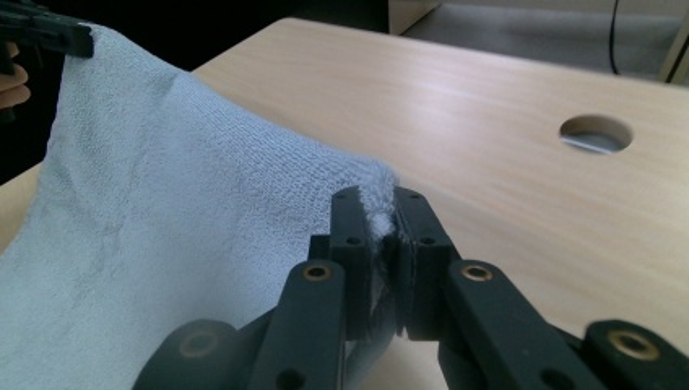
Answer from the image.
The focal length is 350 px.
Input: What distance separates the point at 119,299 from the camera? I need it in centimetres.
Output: The camera is 23.9 cm from the point at 119,299.
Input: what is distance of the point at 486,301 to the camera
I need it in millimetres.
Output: 60 mm, roughly.
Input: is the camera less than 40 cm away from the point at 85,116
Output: yes
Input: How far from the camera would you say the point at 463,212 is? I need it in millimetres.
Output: Roughly 266 mm.
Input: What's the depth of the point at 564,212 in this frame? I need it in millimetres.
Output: The point at 564,212 sits about 246 mm away.
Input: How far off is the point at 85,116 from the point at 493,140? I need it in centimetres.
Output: ~33.3 cm
